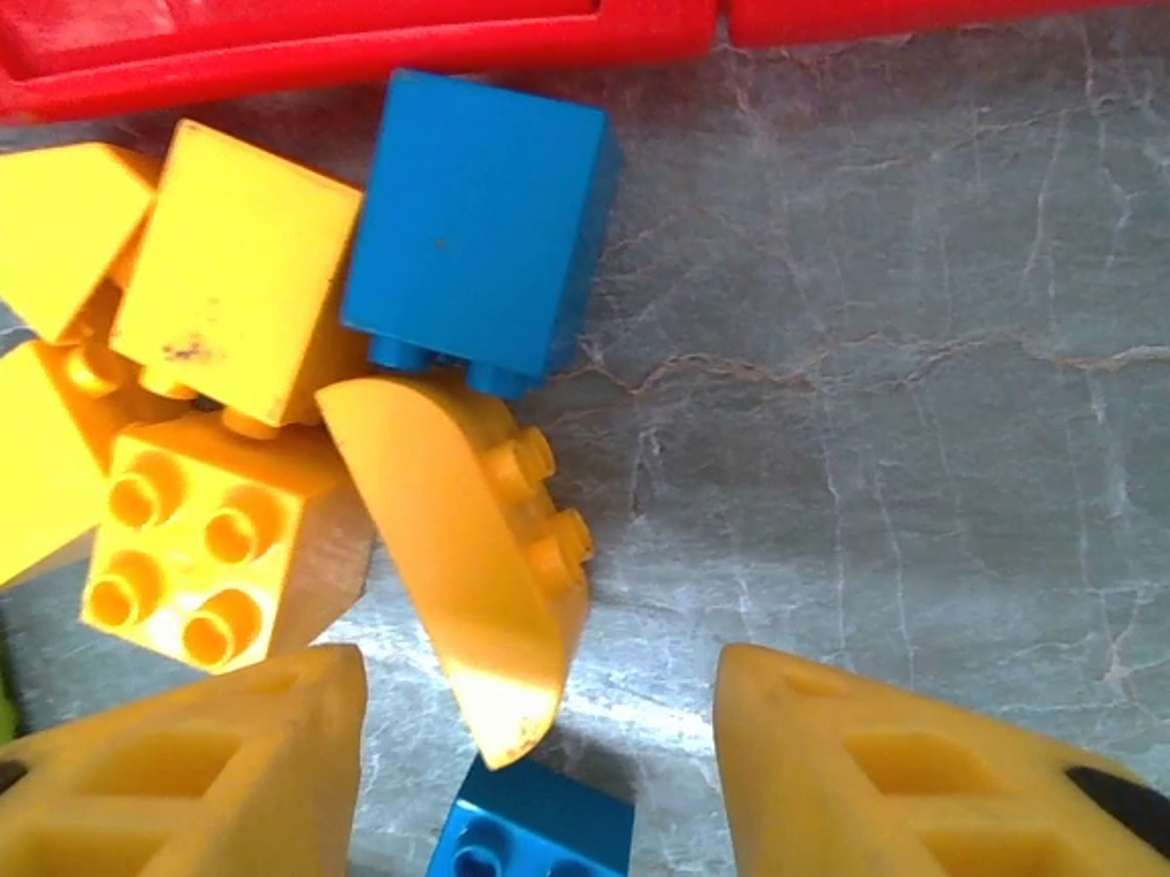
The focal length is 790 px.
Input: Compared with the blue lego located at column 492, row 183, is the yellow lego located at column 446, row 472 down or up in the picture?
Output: Down.
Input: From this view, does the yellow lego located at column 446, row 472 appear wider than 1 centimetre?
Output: Yes.
